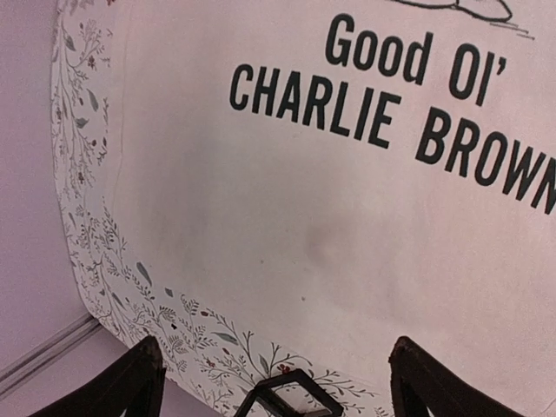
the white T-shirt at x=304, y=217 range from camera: 19 cm
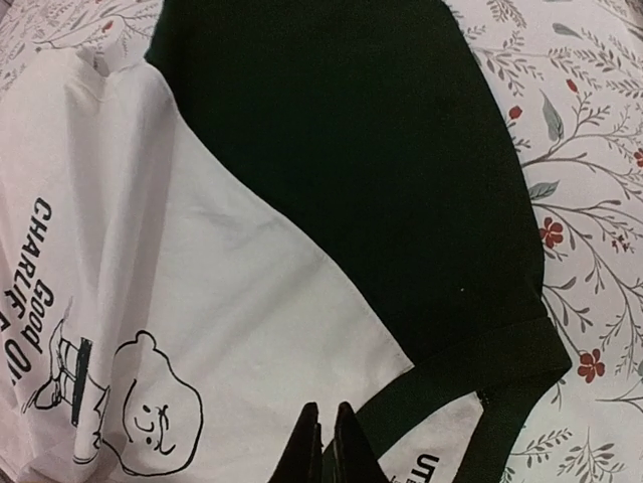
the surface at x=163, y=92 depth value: 20 cm
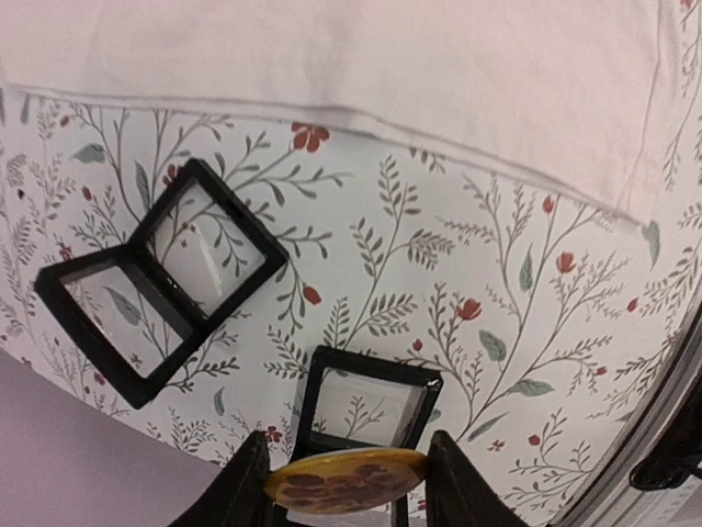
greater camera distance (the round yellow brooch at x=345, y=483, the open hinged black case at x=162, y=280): the open hinged black case
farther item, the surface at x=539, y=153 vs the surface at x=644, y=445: the surface at x=644, y=445
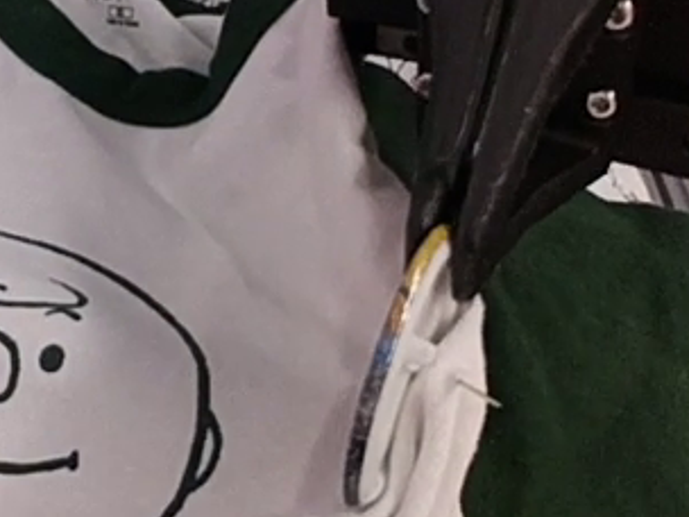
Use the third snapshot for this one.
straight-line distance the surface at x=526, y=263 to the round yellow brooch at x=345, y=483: 14 cm
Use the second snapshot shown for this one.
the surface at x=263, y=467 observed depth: 15 cm
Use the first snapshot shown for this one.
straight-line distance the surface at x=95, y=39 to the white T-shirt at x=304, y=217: 27 cm
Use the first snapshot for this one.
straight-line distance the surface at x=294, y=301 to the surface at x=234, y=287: 5 cm
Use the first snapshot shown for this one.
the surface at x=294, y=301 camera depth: 22 cm
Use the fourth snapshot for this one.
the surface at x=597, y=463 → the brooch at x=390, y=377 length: 12 cm
